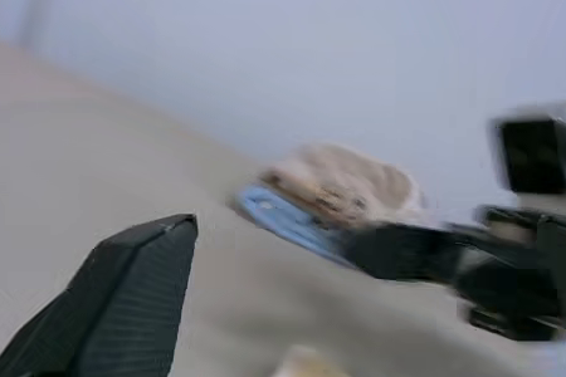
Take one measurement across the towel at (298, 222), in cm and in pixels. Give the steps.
Actual size ≈ 3.0 cm
Edge pixels: (288, 240), (305, 212)
Size in pixels = √((305 - 288)² + (240 - 212)²) = 33 px
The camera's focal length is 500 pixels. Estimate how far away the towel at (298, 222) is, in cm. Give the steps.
Depth = focal length × actual size / size in pixels = 500 × 3.0 / 33 = 45.5 cm
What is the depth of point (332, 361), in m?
0.300
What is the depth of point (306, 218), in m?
0.460
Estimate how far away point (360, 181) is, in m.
0.472
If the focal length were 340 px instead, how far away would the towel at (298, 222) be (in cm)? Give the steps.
Depth = focal length × actual size / size in pixels = 340 × 3.0 / 33 = 30.9 cm
